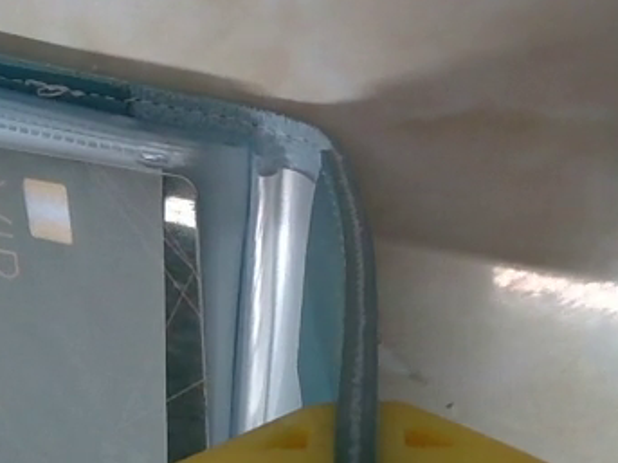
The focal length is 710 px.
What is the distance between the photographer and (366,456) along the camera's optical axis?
76 millimetres

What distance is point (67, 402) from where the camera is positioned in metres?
0.147

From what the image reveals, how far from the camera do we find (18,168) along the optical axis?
0.417ft

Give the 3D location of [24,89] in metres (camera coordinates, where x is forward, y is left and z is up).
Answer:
(0.125, 0.049, 0.025)

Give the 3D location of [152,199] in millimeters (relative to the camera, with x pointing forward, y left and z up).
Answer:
(122, 26, 6)

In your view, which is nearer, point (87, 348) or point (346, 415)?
point (346, 415)

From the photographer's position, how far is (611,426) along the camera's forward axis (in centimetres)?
12.0

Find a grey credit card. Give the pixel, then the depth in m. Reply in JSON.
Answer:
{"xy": [49, 326], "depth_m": 0.140}

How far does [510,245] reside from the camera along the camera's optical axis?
0.112 m

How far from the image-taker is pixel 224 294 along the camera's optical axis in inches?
4.98

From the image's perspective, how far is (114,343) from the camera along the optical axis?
0.446 ft

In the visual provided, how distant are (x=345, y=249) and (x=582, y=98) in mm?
42

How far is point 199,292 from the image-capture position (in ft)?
0.416

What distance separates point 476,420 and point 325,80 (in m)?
0.067

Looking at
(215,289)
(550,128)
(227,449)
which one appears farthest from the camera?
(215,289)

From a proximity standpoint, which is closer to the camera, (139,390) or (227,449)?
(227,449)

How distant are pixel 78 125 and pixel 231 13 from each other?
0.108ft
